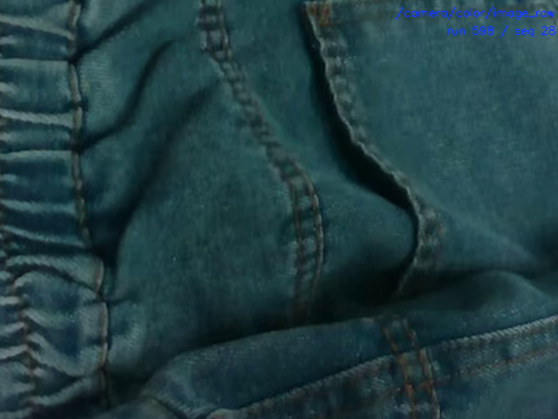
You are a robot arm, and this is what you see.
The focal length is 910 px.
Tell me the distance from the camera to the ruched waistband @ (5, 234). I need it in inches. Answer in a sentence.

The ruched waistband @ (5, 234) lies at roughly 8.2 inches from the camera.

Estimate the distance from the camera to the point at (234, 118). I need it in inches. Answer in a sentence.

From the viewpoint of this photo, the point at (234, 118) is 9.7 inches away.

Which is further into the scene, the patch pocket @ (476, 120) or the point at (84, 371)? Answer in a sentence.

Of the pair the patch pocket @ (476, 120) and the point at (84, 371), the one farther out is the patch pocket @ (476, 120).

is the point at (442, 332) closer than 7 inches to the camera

no

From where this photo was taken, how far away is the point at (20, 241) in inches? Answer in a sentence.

Seen from the camera, the point at (20, 241) lies at a depth of 8.2 inches.

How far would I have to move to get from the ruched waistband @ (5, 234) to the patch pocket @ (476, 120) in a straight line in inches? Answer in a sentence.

Taking depth into account, the ruched waistband @ (5, 234) and the patch pocket @ (476, 120) are 6.6 inches apart.

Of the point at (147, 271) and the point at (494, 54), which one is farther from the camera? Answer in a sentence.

Of the point at (494, 54) and the point at (147, 271), the more remote from the camera is the point at (494, 54).

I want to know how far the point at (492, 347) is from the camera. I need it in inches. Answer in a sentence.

The point at (492, 347) is at a depth of 10.0 inches.

